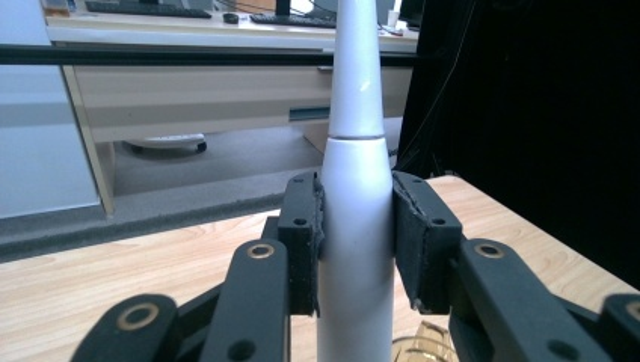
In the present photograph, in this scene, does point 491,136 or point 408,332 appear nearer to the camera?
point 408,332

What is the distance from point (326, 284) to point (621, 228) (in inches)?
47.36

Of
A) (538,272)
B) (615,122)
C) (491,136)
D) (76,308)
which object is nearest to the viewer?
(76,308)

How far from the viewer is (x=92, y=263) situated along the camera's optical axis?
14.86 inches

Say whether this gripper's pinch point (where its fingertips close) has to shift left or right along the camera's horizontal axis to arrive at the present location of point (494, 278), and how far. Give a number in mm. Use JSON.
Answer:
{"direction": "right", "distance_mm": 23}

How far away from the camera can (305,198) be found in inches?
3.46

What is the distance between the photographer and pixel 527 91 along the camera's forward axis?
1127 mm

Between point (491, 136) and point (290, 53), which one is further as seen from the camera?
point (491, 136)

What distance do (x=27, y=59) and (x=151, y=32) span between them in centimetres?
36.4

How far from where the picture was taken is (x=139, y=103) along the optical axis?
1.171 metres

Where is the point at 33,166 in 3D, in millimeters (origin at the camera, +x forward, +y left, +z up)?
(1089, 960, 49)

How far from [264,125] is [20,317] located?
1.196m

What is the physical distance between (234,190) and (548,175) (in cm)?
123.0

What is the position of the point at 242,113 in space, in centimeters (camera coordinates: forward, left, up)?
(137.2, 32.7, 28.2)

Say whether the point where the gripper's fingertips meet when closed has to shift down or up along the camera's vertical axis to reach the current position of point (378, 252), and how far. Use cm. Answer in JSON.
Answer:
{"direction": "down", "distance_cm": 1.9}

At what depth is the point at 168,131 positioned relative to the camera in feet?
4.168

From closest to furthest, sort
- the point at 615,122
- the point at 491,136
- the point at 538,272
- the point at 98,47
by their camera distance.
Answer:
the point at 538,272 → the point at 98,47 → the point at 615,122 → the point at 491,136

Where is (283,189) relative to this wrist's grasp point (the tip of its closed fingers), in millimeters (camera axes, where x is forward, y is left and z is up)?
(1442, 186, -37)

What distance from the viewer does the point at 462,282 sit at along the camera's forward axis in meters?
0.070

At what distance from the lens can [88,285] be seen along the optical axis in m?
0.351

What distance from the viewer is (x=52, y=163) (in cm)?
110.7

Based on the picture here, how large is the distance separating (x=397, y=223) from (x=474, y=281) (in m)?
0.033

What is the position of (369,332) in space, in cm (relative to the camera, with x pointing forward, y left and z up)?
(9.6, -1.4, -4.5)

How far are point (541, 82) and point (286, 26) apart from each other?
988 millimetres

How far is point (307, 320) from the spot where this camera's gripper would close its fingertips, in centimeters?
27.7

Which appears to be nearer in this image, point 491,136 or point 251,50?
point 251,50

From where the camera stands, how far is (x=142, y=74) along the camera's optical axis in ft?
3.709
